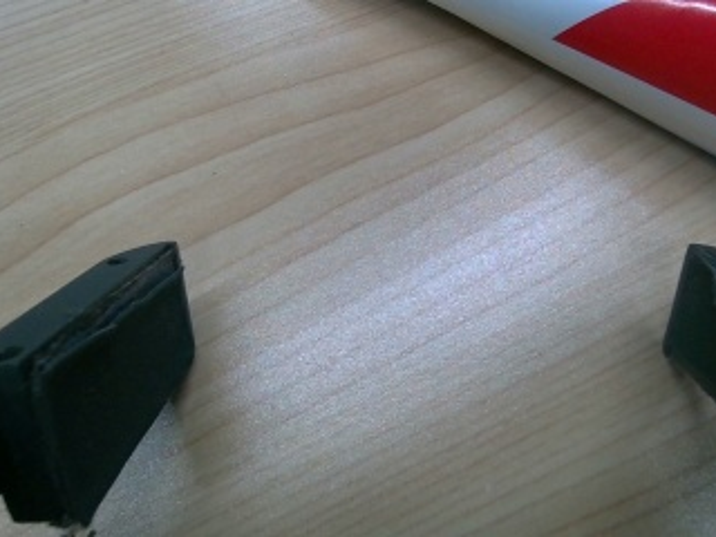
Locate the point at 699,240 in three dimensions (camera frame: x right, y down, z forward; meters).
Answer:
(0.077, -0.006, 0.103)

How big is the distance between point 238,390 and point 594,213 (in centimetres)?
8.6

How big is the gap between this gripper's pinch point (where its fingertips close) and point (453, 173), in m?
0.03

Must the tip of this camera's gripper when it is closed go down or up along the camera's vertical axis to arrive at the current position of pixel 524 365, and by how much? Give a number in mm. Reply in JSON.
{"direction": "down", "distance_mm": 18}

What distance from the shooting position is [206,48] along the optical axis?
0.13m

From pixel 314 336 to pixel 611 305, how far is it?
0.06 meters

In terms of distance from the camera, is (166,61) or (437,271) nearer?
(437,271)

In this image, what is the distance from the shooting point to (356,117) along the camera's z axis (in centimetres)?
12.0

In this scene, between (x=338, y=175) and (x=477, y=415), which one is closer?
(x=477, y=415)

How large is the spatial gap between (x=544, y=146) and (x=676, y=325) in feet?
0.18

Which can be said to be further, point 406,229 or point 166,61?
point 166,61

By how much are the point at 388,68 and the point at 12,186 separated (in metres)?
0.09

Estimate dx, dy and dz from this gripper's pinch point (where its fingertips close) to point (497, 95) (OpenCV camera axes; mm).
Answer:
(16, -46, 10)

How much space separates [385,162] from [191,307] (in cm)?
5.4

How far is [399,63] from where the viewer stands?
126mm

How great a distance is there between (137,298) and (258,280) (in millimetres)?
34

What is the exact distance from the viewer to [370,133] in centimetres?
11.8

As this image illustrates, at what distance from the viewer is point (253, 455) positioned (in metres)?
0.09

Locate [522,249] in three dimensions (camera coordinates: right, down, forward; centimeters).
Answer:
(3.6, -0.4, 10.5)

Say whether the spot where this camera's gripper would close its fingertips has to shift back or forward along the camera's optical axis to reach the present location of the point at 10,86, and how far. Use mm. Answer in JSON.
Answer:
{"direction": "forward", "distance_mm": 19}

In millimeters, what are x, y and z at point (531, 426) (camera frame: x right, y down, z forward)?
(34, 31, 91)

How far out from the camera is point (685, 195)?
0.353 feet

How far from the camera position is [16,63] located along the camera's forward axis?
5.20 inches

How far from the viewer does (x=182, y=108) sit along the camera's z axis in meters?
0.12

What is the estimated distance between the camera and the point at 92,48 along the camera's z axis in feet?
0.44
